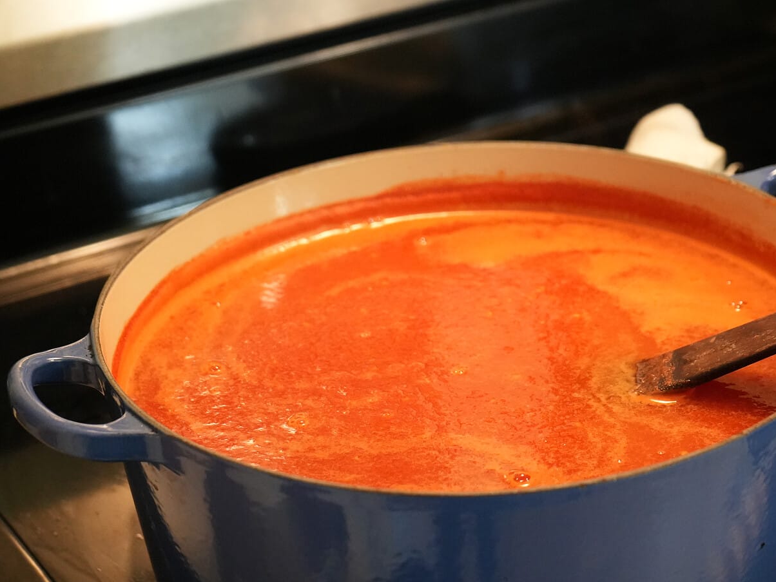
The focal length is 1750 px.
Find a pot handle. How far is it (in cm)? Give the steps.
Position in the image: (73, 431)
Edge pixels: (15, 363), (158, 462)
Size in the image = sqrt((158 - 15)^2 + (462 - 363)^2) = 174 px
Real size: about 6.3 cm
Depth = focal length * real size / size in the image = 1750 * 6.3 / 174 = 63.4 cm
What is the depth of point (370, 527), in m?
0.59
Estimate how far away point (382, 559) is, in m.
0.60
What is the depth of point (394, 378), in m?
0.74
